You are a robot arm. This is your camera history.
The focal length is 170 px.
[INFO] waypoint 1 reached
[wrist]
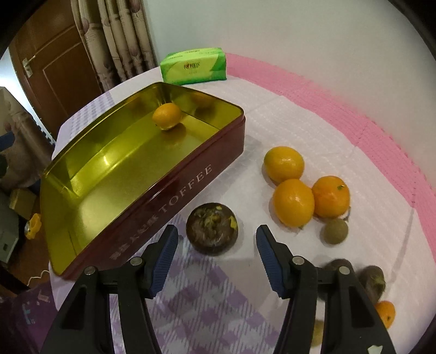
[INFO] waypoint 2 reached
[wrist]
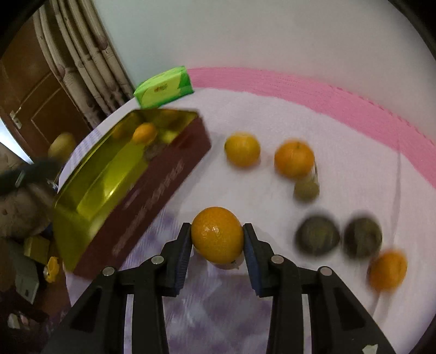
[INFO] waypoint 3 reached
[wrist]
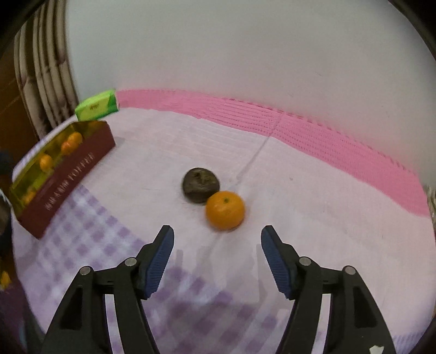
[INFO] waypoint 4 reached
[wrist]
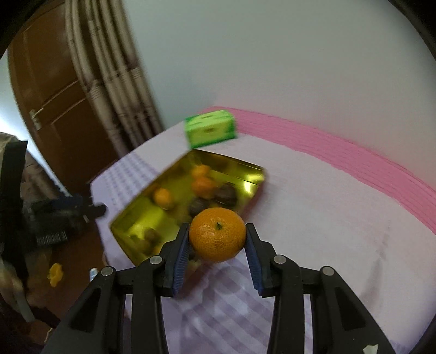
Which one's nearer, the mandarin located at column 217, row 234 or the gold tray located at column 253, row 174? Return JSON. {"estimate": "mandarin"}
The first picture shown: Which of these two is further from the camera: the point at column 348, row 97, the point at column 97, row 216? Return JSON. {"estimate": "point at column 348, row 97"}
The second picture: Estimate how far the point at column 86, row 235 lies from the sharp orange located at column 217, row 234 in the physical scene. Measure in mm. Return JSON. {"estimate_mm": 232}
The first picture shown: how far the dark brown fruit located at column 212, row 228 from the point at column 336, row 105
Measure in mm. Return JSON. {"estimate_mm": 366}
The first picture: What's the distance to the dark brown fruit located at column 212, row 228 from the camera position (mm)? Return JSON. {"estimate_mm": 128}
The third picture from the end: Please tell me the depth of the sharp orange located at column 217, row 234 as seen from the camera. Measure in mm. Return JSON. {"estimate_mm": 101}
